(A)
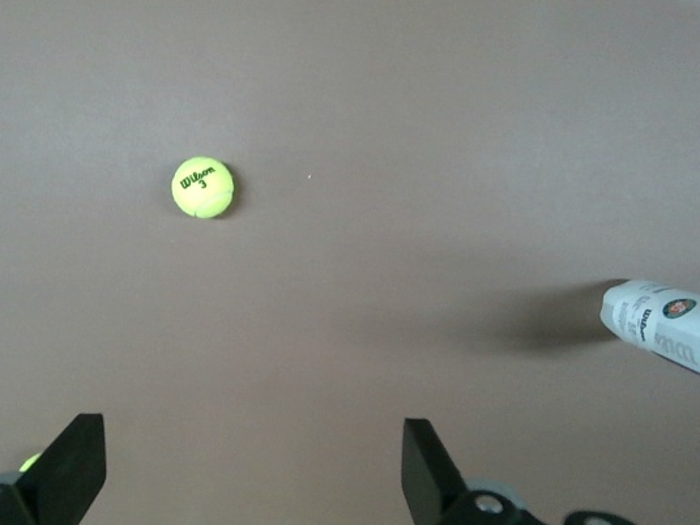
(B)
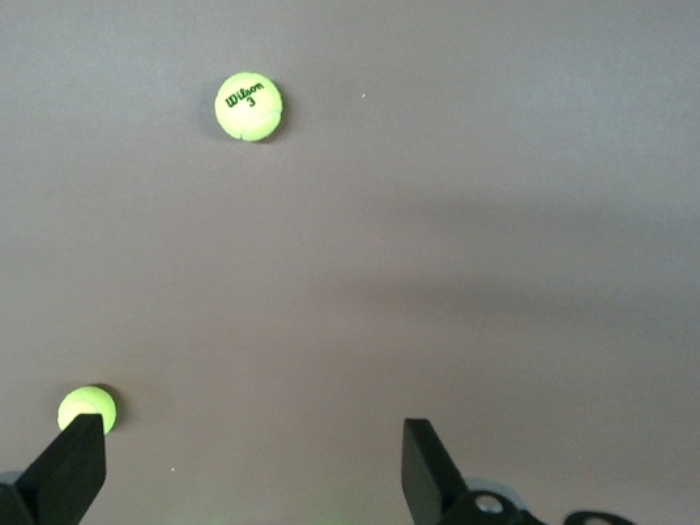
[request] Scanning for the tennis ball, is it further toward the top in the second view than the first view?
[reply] yes
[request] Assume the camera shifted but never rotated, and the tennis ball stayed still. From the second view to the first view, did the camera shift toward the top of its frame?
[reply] yes
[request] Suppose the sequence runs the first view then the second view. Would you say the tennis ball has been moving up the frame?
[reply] yes
